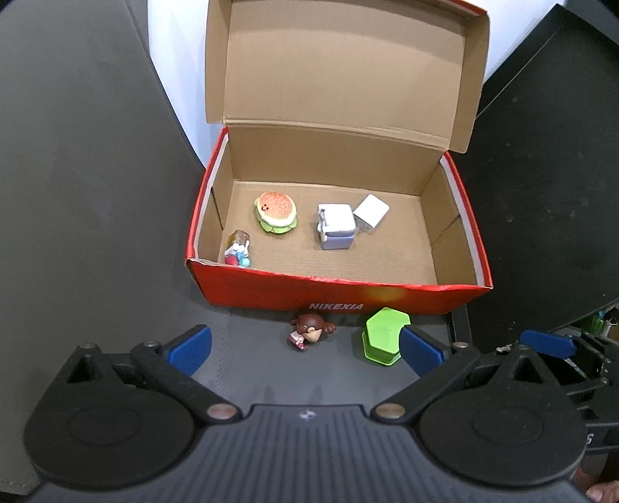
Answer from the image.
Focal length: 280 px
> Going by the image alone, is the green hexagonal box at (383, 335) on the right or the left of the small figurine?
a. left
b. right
b
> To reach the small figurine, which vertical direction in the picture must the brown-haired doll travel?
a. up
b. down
a
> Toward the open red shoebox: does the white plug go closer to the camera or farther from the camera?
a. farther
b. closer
b
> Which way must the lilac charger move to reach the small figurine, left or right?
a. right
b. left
b
